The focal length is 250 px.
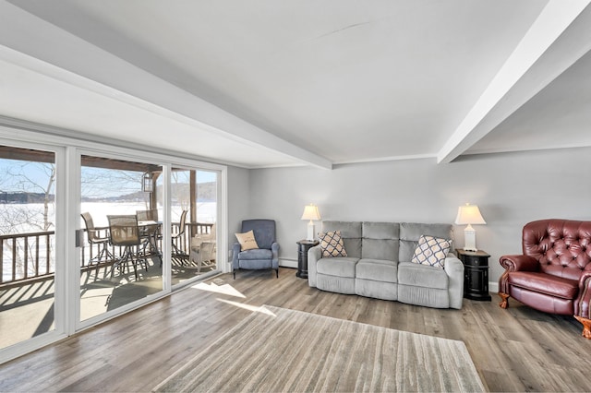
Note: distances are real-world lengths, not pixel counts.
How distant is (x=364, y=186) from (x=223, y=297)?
3162mm

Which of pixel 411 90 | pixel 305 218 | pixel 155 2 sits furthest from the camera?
pixel 305 218

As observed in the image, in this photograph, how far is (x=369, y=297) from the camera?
3727mm

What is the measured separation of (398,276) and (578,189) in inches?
114

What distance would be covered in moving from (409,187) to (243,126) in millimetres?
3357

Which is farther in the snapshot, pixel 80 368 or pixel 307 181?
pixel 307 181

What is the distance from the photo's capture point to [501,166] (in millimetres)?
3967

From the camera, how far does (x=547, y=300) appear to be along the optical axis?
288 cm

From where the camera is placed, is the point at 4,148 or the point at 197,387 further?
the point at 4,148

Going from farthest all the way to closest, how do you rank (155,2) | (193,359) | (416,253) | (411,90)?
(416,253) > (193,359) > (411,90) > (155,2)

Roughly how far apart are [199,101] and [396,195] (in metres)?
3.83

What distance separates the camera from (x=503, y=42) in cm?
129

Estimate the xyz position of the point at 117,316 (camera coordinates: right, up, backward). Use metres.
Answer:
(-2.20, -1.49, -3.10)

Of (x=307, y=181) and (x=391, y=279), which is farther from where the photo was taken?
(x=307, y=181)

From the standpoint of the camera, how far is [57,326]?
263cm

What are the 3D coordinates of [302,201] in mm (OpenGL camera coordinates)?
(149, -109, -5379)

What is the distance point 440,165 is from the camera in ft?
14.2

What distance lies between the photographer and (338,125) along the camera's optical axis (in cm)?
274

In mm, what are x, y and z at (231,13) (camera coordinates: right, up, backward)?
(-277, 791, -1080)

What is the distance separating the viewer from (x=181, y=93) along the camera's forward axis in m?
1.78

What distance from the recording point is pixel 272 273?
4.95 meters

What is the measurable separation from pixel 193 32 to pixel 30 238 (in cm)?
281

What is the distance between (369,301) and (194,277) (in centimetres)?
300
